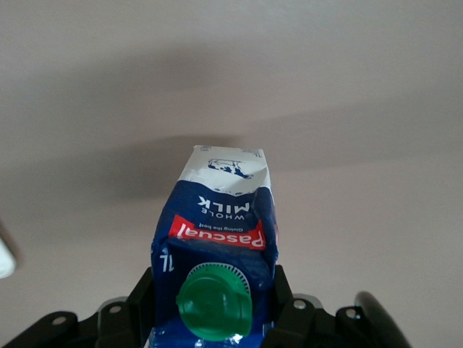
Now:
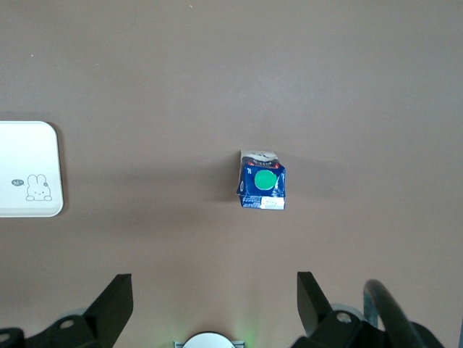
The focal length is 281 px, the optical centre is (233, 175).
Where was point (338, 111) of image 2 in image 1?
[416, 56]
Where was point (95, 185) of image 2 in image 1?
[46, 231]
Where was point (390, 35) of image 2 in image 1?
out of view
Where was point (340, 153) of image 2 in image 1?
[413, 128]
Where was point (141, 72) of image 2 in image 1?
[45, 45]
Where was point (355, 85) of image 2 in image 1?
out of view
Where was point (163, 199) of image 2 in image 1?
[148, 232]
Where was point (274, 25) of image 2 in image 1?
out of view
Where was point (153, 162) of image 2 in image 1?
[117, 188]
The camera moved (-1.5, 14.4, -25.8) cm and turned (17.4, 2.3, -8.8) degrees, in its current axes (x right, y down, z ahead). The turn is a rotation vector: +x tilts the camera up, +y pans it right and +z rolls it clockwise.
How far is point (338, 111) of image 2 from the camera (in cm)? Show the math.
Match in image 1: (416, 56)
Lens distortion: small
With the camera's turn undone = (416, 56) rotated by (-17.4, -2.3, 8.8) degrees = (398, 174)
Parallax in y = 174 − 111 = 63 px
Pixels from centre = 174 − 175 = -1 px
Depth = (focal length × move down − pixels from centre × move ahead) / parallax = (281 × 14.4 − (-1) × (-25.8)) / 63 = (4046.4 − 25.8) / 63 = 4020.6 / 63 = 63.8 cm
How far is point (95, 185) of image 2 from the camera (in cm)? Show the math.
Match in image 1: (46, 231)
Lens distortion: small
With the camera's turn undone = (46, 231) rotated by (-17.4, -2.3, 8.8) degrees = (-5, 295)
Parallax in y = 295 − 185 = 110 px
Pixels from centre = 295 − 175 = 120 px
Depth = (focal length × move down − pixels from centre × move ahead) / parallax = (281 × 14.4 − 120 × (-25.8)) / 110 = (4046.4 − (-3096)) / 110 = 7142.4 / 110 = 64.9 cm
